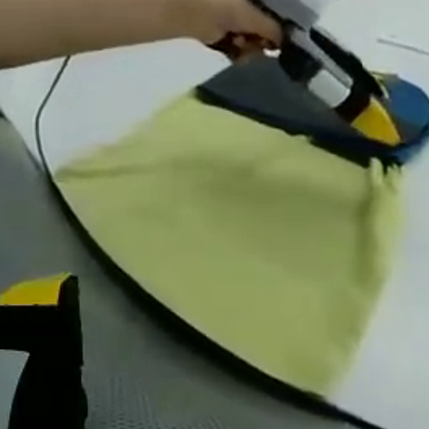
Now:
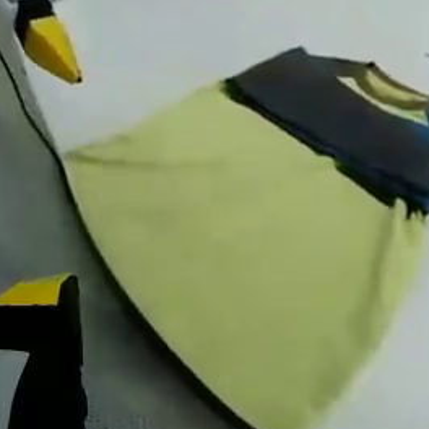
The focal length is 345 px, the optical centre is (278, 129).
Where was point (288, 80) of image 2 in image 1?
[253, 79]
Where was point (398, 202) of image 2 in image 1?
[374, 161]
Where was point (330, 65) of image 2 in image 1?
hidden
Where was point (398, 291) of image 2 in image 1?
[390, 234]
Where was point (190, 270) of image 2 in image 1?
[192, 251]
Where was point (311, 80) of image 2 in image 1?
[273, 76]
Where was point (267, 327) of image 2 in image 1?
[274, 287]
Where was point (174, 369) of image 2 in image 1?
[193, 346]
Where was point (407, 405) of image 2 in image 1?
[427, 336]
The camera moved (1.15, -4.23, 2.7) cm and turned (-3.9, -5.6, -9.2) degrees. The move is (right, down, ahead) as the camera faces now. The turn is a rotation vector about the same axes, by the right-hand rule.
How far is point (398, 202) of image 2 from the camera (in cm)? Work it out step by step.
In image 1: (374, 161)
Lens distortion: too large to triangulate
Estimated depth: about 31.0 cm
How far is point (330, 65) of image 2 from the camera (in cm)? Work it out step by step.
In image 1: hidden, so can't triangulate
Estimated depth: about 52.0 cm
